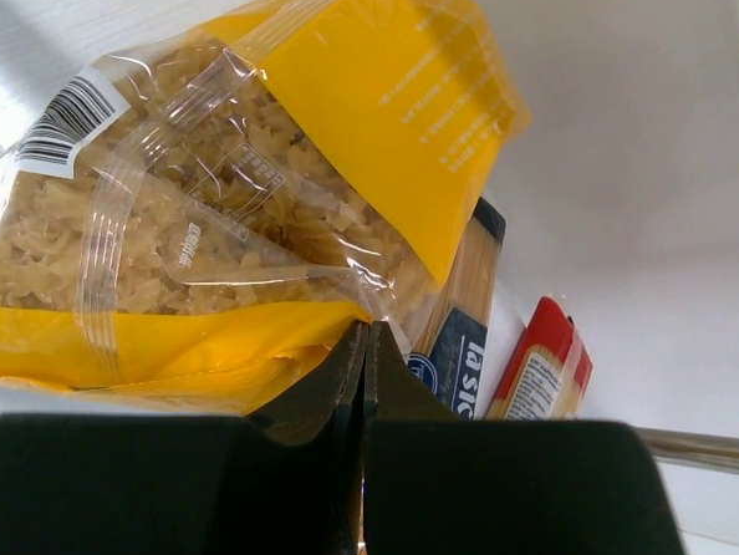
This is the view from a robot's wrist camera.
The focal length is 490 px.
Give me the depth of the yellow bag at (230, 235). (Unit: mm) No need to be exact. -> 149 mm.
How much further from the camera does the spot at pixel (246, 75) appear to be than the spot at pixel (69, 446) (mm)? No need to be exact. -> 117 mm.
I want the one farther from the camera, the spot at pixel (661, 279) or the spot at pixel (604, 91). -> The spot at pixel (661, 279).
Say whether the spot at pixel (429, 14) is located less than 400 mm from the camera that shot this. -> Yes.
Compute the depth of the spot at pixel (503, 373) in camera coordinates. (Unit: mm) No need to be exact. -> 356 mm.
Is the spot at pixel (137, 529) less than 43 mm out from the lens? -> Yes.
